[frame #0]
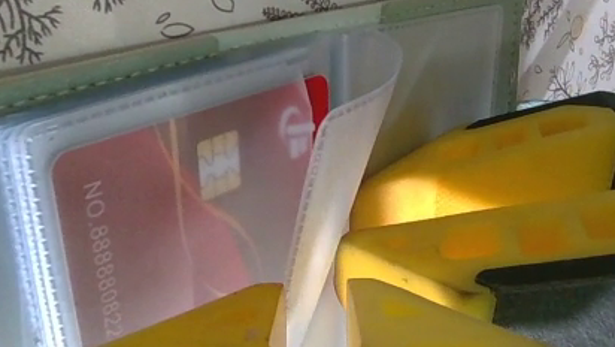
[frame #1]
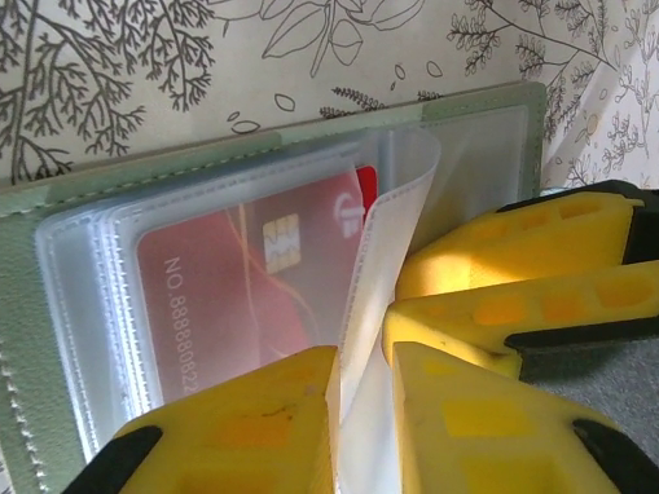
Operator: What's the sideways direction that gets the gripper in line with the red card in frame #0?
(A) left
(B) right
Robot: (A) left
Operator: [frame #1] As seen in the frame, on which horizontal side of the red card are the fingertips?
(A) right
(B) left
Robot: (A) right
